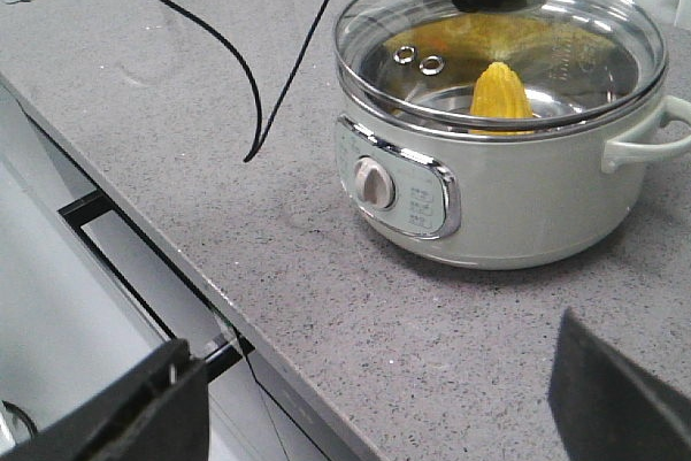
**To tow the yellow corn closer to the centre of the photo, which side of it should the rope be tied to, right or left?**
Left

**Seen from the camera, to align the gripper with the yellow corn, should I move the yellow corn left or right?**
Left

